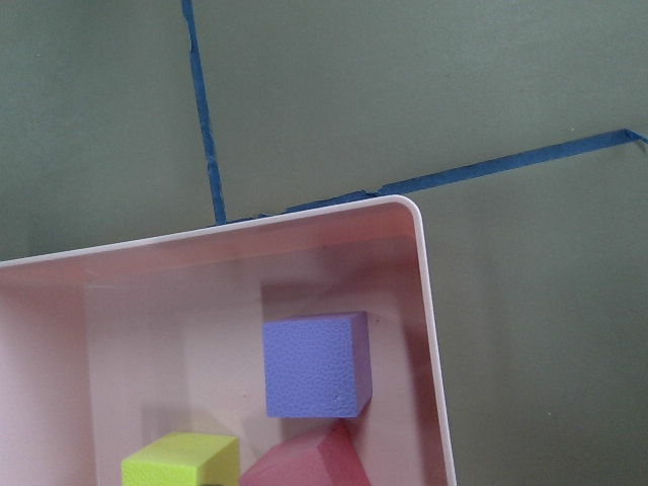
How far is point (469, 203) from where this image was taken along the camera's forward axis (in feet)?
1.12

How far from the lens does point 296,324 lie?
12.03 inches

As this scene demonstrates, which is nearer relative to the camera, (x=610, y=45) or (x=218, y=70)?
(x=610, y=45)

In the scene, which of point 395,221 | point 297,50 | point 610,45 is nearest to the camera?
point 395,221

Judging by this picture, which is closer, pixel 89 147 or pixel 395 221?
pixel 395 221

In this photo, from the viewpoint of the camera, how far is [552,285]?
1.055 feet

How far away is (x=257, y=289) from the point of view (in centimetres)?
38.0

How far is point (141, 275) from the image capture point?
41.1cm

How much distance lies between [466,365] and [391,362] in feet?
0.17

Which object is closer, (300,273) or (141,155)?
(300,273)

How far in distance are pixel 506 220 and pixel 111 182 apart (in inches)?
13.42

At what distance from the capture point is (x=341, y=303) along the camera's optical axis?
1.179 ft

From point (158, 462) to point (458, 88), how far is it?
13.58 inches

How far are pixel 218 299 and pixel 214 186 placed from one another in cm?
9.6

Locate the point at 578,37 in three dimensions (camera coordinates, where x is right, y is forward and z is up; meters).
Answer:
(0.178, 0.328, 0.143)

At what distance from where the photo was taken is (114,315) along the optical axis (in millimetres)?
416

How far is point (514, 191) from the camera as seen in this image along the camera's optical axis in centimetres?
33.3

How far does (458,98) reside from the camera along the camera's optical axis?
34.8cm

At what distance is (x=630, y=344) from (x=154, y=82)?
0.43m

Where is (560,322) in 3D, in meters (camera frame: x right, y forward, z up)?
(0.160, 0.319, -0.055)

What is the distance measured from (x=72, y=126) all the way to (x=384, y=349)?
0.36 meters

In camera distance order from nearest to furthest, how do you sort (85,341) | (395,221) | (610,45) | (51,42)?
(395,221)
(610,45)
(85,341)
(51,42)

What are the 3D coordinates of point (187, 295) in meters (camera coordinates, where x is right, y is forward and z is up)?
(-0.117, 0.397, -0.046)
